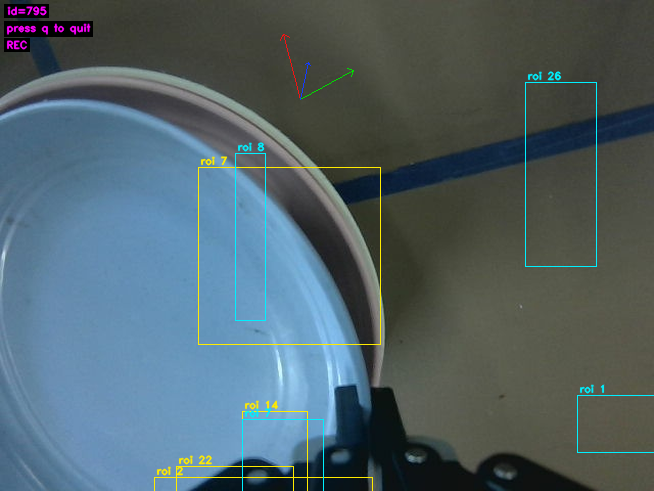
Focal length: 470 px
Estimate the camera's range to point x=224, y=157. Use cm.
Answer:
Roughly 16.4 cm
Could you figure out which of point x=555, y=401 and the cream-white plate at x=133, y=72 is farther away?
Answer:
Point x=555, y=401
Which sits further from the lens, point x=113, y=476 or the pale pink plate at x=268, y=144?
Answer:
Point x=113, y=476
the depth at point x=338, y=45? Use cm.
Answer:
Roughly 17.5 cm
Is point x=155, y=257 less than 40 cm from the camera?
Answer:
Yes
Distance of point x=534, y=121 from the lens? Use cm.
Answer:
Roughly 17.4 cm
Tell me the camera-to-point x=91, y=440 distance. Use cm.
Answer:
Roughly 21.8 cm
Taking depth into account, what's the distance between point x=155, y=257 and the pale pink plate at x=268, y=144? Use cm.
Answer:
Roughly 7.2 cm
